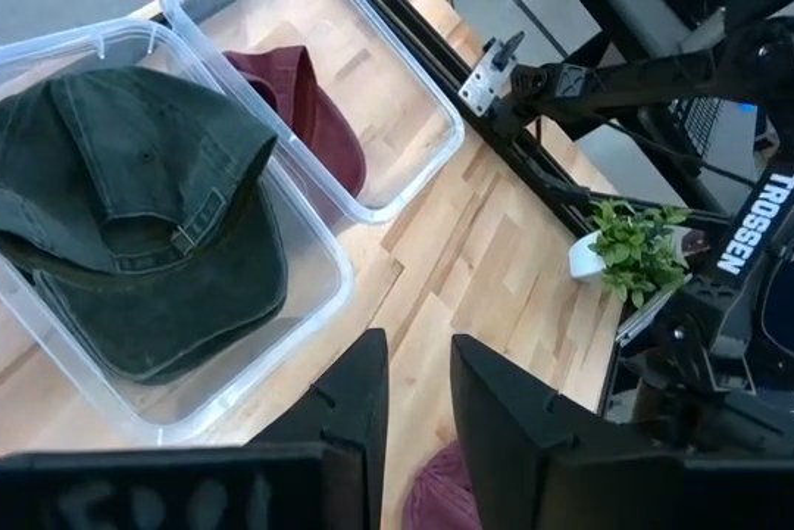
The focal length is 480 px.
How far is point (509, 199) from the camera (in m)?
0.725
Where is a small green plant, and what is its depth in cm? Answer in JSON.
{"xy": [634, 245], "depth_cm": 62.8}
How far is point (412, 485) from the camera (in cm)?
49.5
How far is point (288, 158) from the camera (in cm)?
35.9
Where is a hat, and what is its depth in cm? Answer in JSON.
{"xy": [115, 159], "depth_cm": 31.7}
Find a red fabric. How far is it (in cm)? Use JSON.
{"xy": [441, 502], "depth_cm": 48.0}
